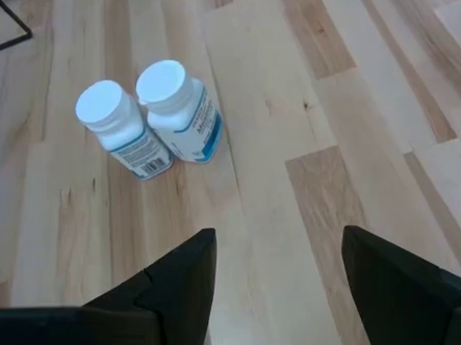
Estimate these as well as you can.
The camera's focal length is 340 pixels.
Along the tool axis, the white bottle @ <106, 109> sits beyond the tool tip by 15.1 cm.
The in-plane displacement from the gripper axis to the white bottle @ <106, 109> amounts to 11.3 cm left and 2.3 cm up.
